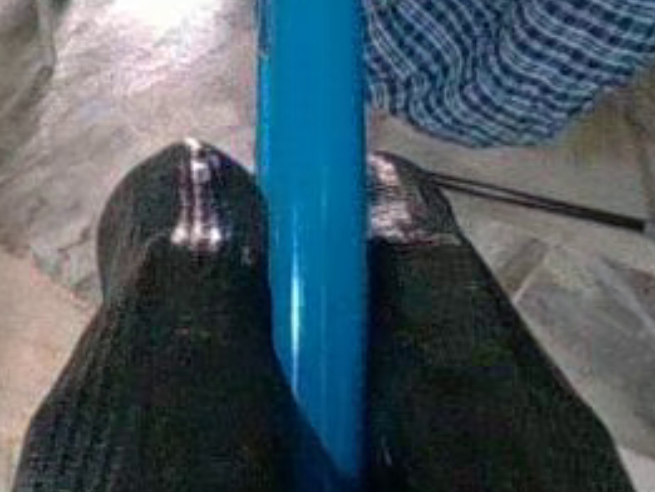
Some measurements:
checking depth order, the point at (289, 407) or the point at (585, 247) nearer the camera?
The point at (289, 407) is in front.
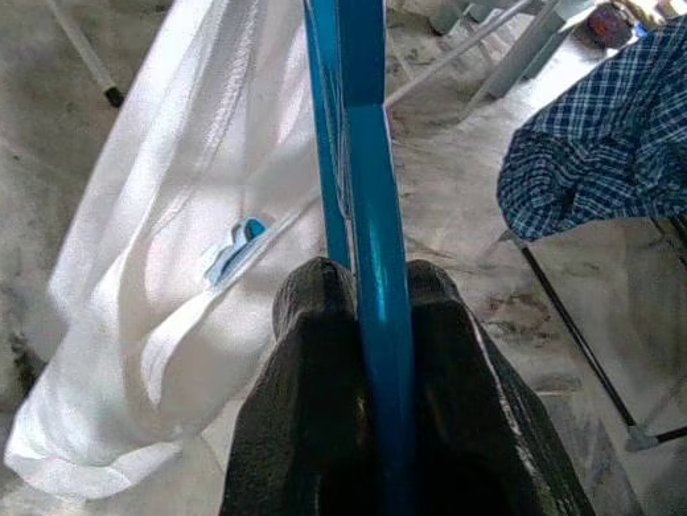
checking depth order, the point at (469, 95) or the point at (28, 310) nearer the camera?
The point at (28, 310) is in front.
